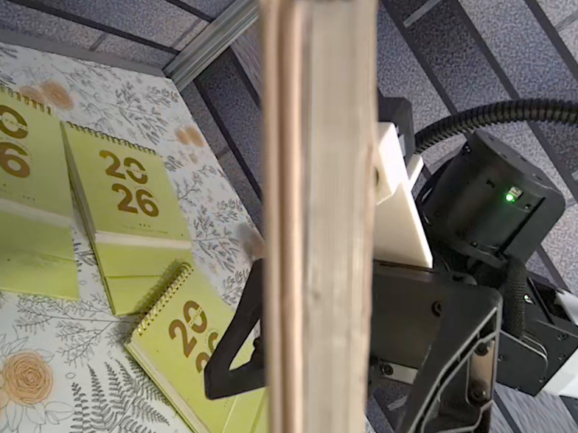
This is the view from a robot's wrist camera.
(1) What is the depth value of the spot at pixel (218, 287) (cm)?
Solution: 66.7 cm
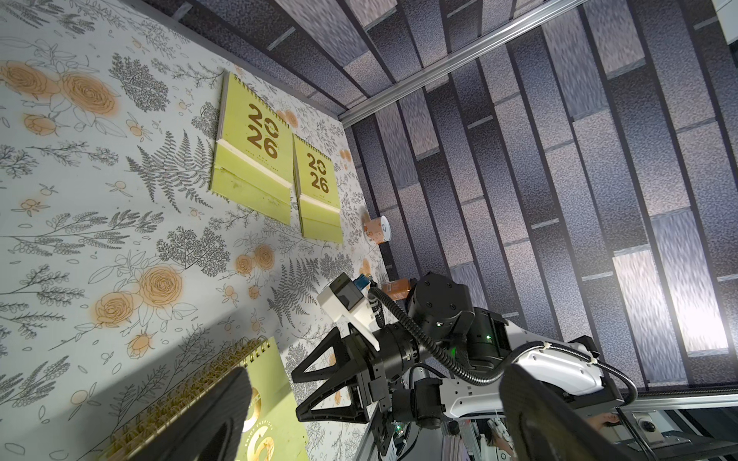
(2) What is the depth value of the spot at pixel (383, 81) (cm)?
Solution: 80.0 cm
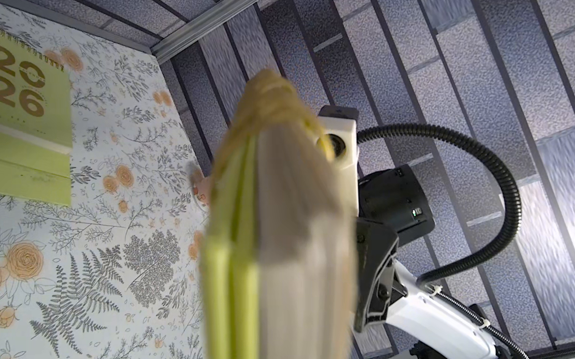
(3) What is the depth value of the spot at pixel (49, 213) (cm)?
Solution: 37.4 cm
